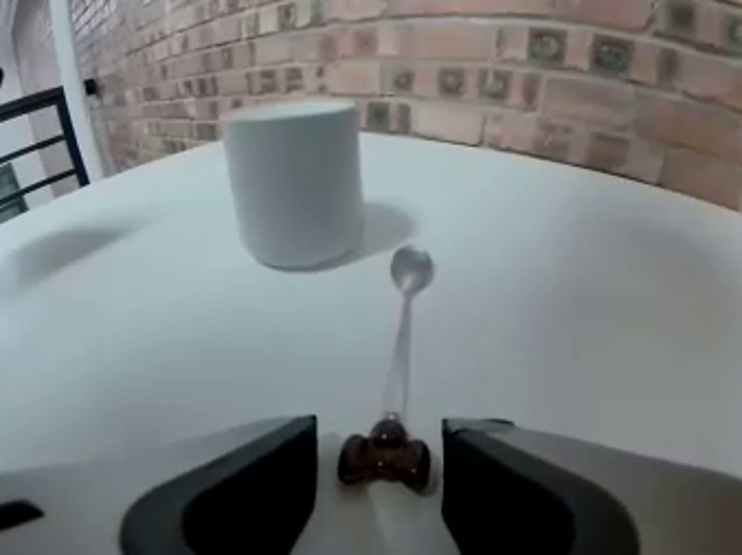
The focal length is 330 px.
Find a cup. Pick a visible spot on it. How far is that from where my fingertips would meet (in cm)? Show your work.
Where the fingertips would meet: pixel (348, 409), depth ≈ 10.7 cm
Cup: pixel (295, 156), depth ≈ 16.1 cm
Forward = object depth - fingertip depth = 16.1 - 10.7 = 5.4 cm
Right of the fingertips ≈ -3.0 cm
Down from the fingertips ≈ -10.2 cm
Distance = √(forward² + right² + down²) = √(5.4² + (-3.0)² + (-10.2)²) = 11.9 cm
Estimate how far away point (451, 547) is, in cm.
7.7
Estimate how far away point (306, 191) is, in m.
0.174
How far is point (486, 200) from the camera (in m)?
0.290
